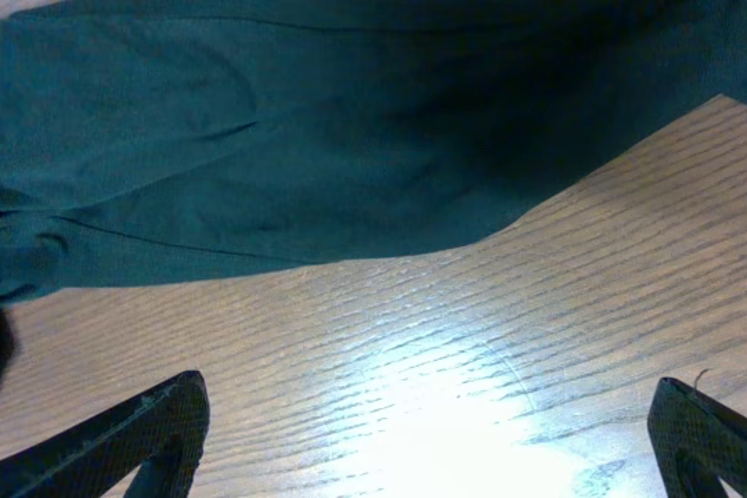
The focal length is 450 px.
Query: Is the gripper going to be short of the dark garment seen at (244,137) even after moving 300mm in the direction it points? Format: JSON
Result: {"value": false}
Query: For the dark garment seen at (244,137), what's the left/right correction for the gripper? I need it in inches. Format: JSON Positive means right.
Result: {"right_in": -3.5}
